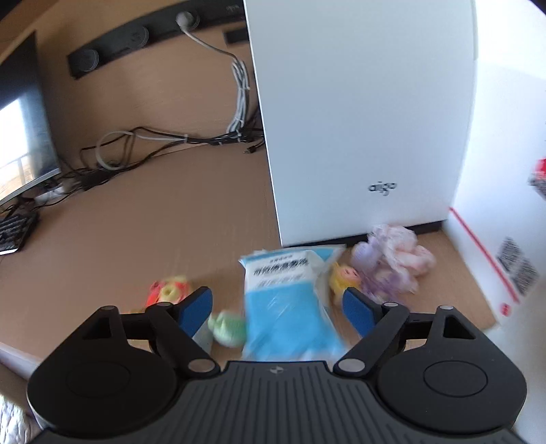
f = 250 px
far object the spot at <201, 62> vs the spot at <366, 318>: the spot at <201, 62>
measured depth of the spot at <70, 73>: 14.8 inches
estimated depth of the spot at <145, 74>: 17.0 inches
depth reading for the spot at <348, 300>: 4.5 inches
